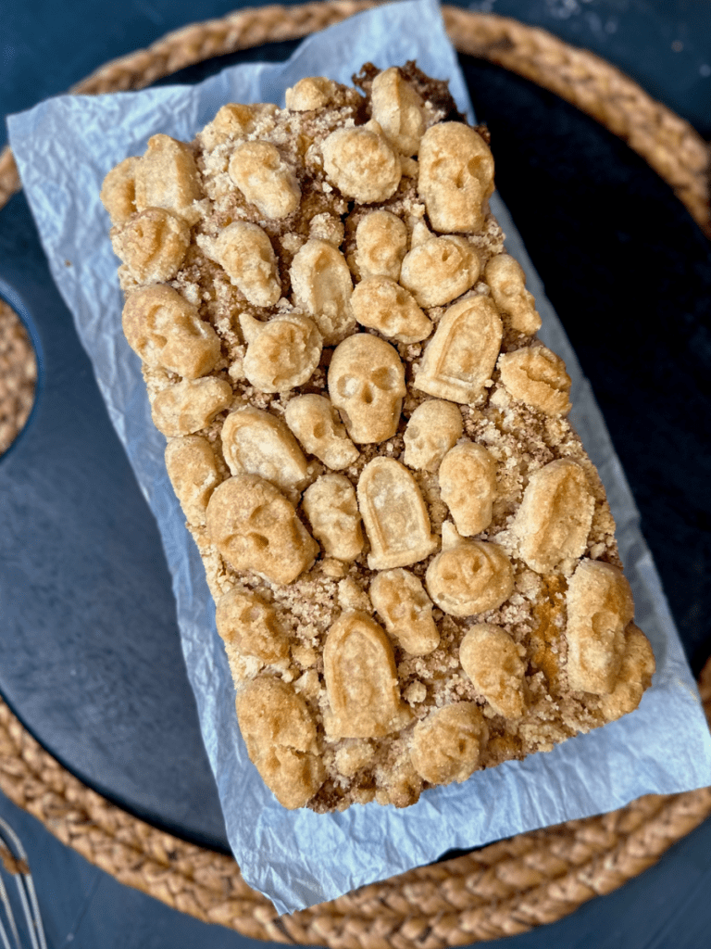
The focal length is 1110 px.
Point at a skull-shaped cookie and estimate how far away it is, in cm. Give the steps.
Pixel: (259, 529)
Edge pixels: (216, 488), (303, 570)
Span in the image = √((303 − 216)² + (570 − 488)²) = 120 px
Actual span ≈ 3.8 cm
Depth = focal length × actual span ÷ span in the image = 1110 × 3.8 ÷ 120 = 35.1 cm
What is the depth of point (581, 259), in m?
0.474
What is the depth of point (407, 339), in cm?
37.2
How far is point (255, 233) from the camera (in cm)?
36.8
